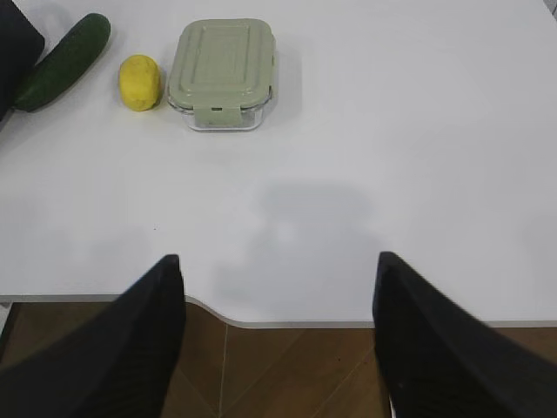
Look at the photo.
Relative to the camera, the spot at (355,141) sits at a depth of 44 cm.
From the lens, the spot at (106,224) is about 40 cm away.
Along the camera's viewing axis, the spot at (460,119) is 45 cm out.
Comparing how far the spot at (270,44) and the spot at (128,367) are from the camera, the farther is the spot at (270,44).
